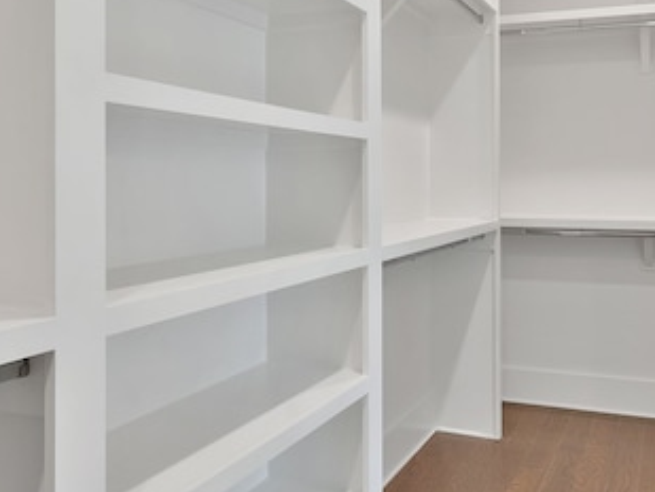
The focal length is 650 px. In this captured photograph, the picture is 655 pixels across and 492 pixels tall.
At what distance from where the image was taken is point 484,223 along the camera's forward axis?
2.59 metres

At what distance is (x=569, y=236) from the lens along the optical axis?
3024mm

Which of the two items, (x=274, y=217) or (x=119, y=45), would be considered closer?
(x=119, y=45)

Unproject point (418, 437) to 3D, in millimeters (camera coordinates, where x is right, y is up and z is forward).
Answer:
(401, -801, 2806)

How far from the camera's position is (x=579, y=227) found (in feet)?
8.81

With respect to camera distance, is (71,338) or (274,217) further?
(274,217)

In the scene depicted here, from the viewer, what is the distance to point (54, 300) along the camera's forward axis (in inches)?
34.7

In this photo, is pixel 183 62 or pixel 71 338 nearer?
pixel 71 338

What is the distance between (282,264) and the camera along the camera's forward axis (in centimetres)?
138

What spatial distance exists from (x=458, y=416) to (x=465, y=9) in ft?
5.79

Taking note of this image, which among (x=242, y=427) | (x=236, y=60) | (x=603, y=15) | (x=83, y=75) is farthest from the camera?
(x=603, y=15)

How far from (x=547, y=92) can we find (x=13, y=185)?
2.65 metres

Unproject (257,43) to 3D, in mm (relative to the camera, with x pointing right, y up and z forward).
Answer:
(-184, 557, 1786)

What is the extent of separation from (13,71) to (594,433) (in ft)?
8.78

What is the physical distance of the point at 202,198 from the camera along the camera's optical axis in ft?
5.49

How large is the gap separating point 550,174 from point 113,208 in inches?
87.3

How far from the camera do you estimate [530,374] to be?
10.4 feet

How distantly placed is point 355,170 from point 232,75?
42cm

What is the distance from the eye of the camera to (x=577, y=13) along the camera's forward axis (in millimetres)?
2581

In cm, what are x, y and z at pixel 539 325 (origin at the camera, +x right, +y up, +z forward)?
(105, -39, 313)

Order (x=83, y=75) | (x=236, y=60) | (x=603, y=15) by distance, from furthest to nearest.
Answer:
(x=603, y=15), (x=236, y=60), (x=83, y=75)

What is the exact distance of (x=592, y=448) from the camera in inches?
104

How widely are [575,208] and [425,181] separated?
2.55ft
